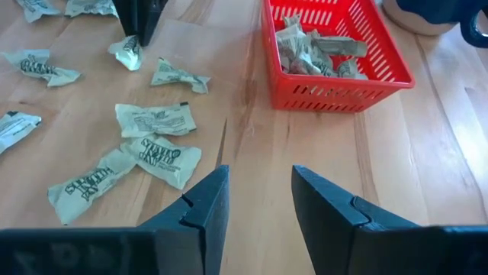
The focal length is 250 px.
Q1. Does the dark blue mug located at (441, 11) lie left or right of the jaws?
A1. right

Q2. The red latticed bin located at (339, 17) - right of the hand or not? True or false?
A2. true

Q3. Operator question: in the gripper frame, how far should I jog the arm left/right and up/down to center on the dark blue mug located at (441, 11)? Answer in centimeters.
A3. right by 22.7 cm and up by 9.1 cm

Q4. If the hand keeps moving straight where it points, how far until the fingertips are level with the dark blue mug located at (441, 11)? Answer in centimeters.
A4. 23.3 cm

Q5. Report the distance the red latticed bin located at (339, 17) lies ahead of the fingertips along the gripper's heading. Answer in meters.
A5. 0.221 m

